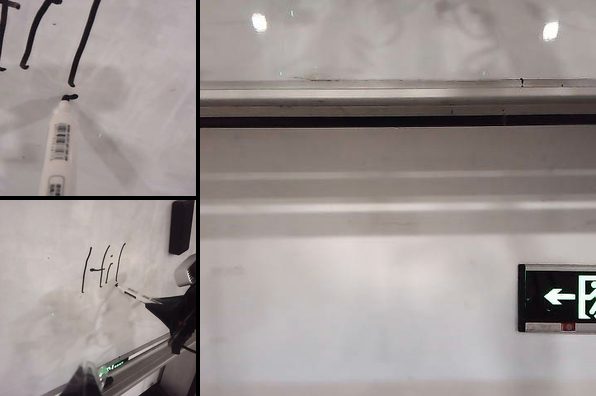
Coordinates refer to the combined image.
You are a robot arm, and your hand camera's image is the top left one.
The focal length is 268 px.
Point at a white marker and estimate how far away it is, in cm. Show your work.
Position in the image: (60, 157)
Endpoints: (40, 180), (75, 182)
Size in the image = √((75 - 40)² + (182 - 180)²) = 35 px
Real size ≈ 1.5 cm
Distance from the camera = focal length × real size / size in the image = 268 × 1.5 / 35 = 11.5 cm
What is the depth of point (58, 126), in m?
0.139
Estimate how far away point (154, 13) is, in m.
0.129
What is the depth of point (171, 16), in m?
0.129
